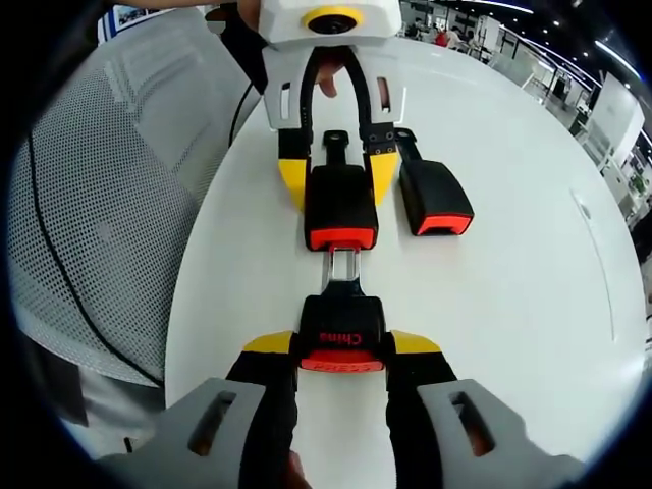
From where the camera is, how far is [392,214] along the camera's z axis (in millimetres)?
183

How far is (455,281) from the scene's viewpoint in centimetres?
15.2

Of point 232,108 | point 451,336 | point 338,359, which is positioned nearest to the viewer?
point 338,359

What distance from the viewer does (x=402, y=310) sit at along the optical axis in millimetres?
143

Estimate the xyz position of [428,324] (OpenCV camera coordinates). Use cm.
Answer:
(6.8, 5.6, 13.7)

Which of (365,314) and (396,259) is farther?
(396,259)

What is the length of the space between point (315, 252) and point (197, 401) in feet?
0.432

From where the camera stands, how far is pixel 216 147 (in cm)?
24.6

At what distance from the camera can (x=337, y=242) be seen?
151 millimetres

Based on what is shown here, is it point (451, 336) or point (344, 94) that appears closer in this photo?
point (451, 336)

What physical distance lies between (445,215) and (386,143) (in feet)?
0.224

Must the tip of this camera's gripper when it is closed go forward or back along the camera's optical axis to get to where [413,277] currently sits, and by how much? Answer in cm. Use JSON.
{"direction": "forward", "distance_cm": 2.9}

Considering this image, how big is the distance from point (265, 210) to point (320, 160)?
0.267 ft

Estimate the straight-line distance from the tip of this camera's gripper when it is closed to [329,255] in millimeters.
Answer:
61

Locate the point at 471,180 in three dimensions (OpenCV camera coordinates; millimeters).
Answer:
(161, -75, 207)

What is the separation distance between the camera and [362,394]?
0.378 feet

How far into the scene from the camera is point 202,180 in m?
0.224

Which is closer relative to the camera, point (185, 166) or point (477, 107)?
point (185, 166)

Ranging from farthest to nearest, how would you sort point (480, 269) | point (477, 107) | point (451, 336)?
point (477, 107) > point (480, 269) > point (451, 336)

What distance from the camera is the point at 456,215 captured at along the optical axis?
14.3 centimetres

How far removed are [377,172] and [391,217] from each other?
0.043 m

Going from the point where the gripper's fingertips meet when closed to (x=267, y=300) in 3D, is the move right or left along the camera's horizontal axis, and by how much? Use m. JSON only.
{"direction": "left", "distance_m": 0.051}

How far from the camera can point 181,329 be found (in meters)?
0.133

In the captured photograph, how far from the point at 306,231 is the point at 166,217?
0.514 ft

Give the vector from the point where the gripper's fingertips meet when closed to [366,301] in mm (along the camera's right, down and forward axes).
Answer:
(17, -28, 3)

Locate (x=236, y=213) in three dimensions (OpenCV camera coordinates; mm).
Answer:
(-89, -30, 187)

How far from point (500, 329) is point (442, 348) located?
60mm
